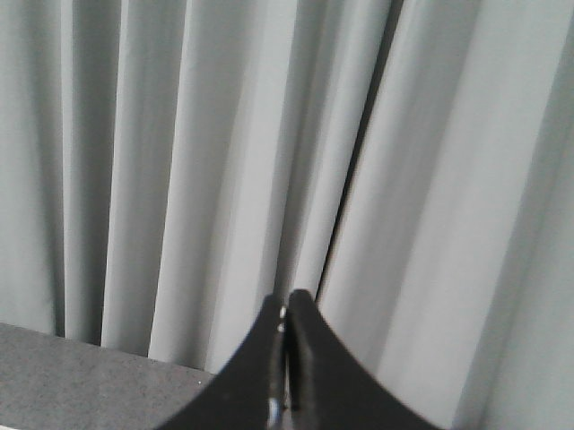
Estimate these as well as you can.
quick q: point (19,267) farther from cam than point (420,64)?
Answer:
Yes
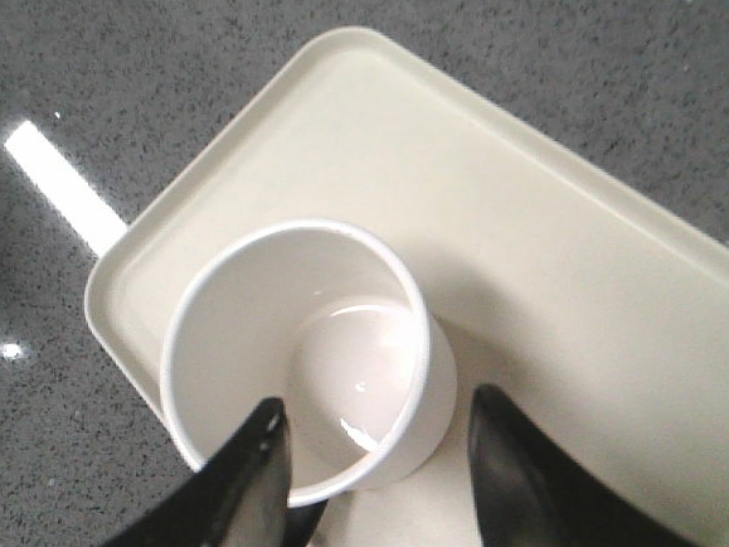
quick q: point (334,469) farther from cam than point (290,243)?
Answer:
Yes
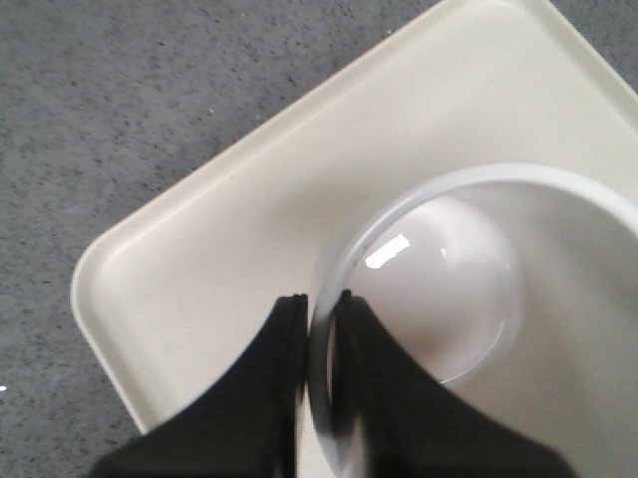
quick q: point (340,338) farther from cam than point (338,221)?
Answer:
No
